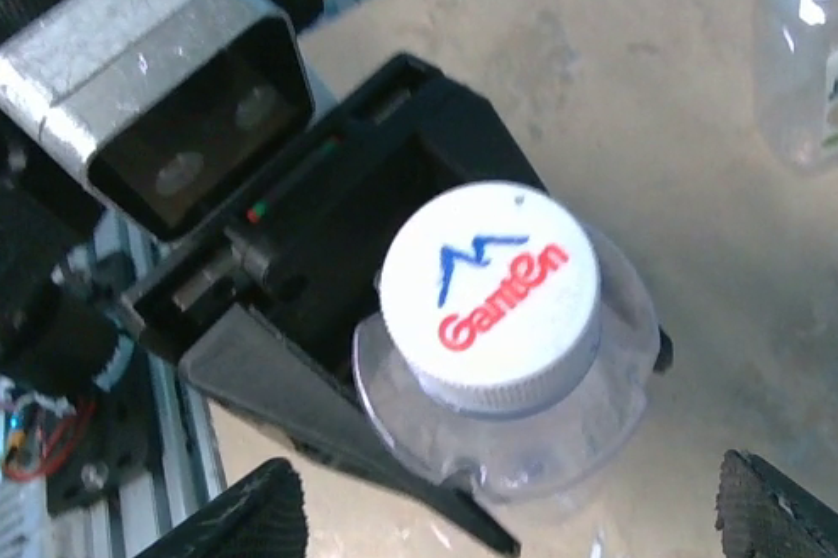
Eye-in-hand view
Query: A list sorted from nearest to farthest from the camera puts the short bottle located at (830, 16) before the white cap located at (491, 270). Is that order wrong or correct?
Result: wrong
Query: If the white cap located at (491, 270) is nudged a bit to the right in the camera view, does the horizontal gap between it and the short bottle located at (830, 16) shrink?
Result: yes
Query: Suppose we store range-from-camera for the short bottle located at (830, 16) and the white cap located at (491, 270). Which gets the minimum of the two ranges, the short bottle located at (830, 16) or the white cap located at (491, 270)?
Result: the white cap
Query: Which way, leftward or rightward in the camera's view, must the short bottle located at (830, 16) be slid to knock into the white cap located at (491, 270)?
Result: leftward
